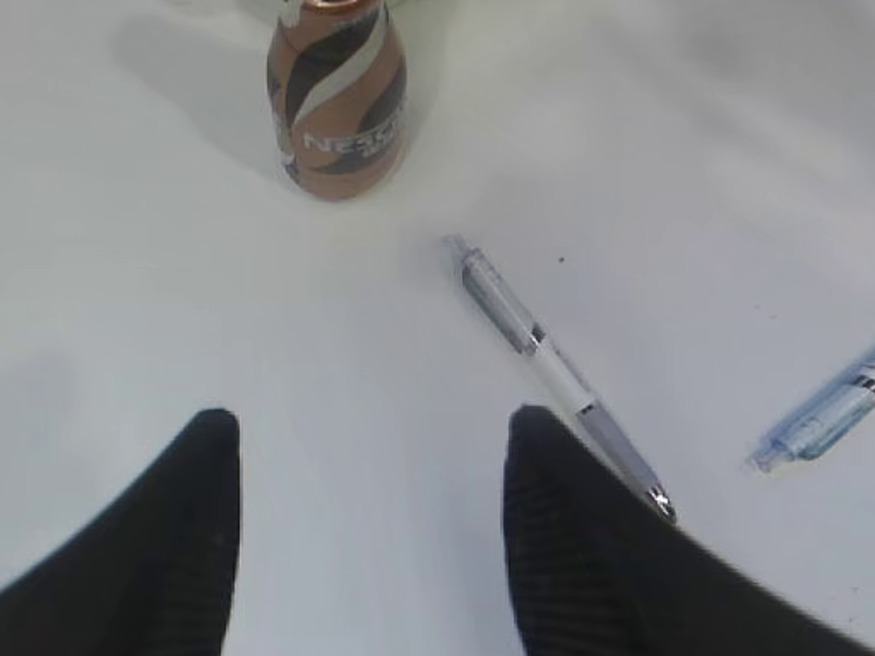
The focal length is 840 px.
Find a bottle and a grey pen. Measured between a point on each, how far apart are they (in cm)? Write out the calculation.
Bottle: pixel (334, 55), depth: about 29.6 cm
Grey pen: pixel (483, 283), depth: about 37.5 cm
Offset across the image: about 10.5 cm
Depth offset = 37.5 - 29.6 = 7.9 cm
Distance = sqrt(offset across the image^2 + depth offset^2) = sqrt(10.5^2 + 7.9^2) = 13.1 cm
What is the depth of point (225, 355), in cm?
37.2
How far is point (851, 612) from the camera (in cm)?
33.4
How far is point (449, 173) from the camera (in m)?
0.403
